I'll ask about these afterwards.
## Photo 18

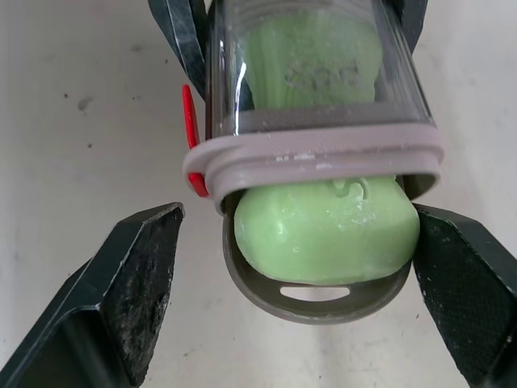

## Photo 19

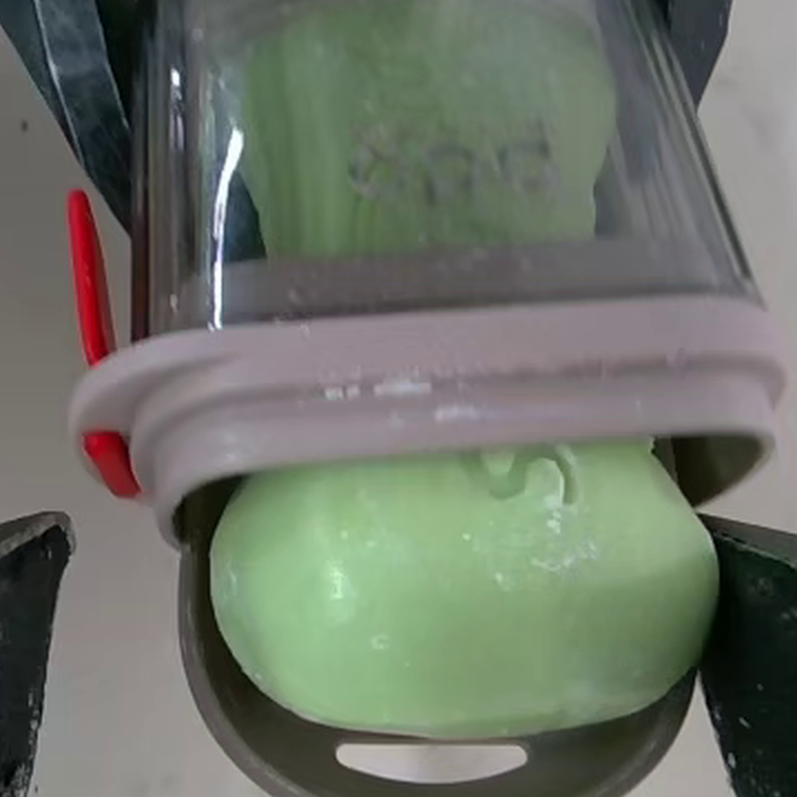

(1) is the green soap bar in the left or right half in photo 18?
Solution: right
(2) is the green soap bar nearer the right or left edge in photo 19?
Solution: right
